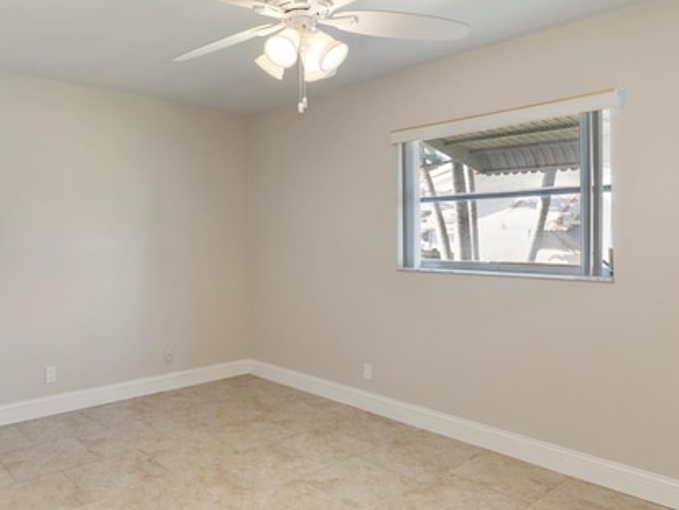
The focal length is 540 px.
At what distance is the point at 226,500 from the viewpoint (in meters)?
2.65

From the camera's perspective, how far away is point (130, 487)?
2.71m

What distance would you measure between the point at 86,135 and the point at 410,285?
8.91ft

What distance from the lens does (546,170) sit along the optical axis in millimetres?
3366

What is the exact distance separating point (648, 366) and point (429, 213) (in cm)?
159

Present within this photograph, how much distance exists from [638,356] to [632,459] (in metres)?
0.54

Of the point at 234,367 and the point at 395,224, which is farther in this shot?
the point at 234,367

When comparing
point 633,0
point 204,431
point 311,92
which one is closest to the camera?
point 633,0

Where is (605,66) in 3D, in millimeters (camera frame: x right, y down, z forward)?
(1386, -998, 3034)

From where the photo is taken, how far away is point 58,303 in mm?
3817

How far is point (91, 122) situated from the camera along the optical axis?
156 inches

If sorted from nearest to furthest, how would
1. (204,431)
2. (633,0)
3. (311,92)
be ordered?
(633,0) → (204,431) → (311,92)

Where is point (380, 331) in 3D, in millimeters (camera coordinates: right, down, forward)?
(288, 570, 4085)

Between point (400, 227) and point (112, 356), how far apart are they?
2489mm

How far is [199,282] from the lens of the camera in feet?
15.7

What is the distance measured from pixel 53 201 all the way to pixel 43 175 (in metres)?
0.20

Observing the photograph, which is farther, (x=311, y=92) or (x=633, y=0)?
(x=311, y=92)

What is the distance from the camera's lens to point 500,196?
3577 mm

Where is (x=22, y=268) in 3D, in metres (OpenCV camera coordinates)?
(-2.30, 0.10, 3.62)

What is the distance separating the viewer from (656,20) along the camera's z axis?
9.45 feet

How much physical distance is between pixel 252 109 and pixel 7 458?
340 cm

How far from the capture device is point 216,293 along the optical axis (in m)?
4.90
